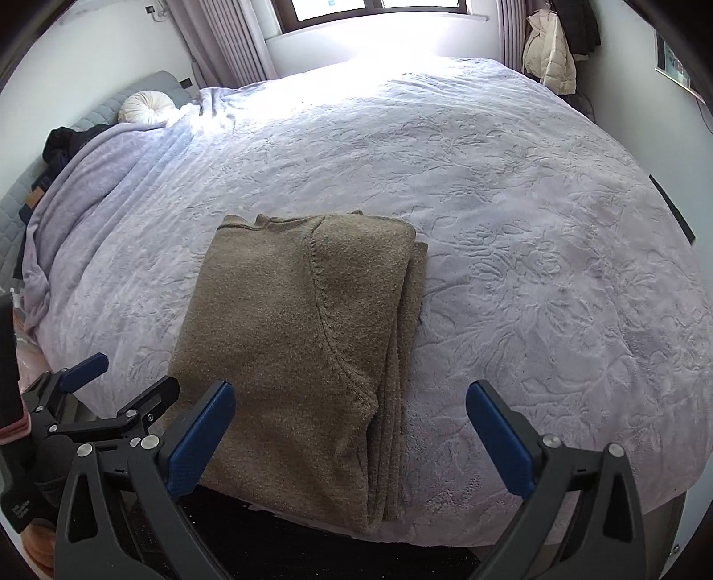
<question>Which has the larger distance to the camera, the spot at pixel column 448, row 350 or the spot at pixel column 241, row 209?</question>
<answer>the spot at pixel column 241, row 209</answer>
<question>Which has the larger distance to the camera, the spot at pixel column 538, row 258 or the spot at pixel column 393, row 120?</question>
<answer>the spot at pixel column 393, row 120</answer>
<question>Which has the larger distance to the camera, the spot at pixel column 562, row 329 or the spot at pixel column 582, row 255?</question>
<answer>the spot at pixel column 582, row 255</answer>
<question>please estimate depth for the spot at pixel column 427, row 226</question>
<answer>27.4cm</answer>
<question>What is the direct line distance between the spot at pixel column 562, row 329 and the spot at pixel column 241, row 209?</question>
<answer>45.5cm</answer>
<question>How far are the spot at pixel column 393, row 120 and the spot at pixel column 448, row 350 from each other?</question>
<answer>47.6cm</answer>
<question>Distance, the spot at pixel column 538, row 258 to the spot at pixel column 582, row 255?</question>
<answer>6.4cm</answer>
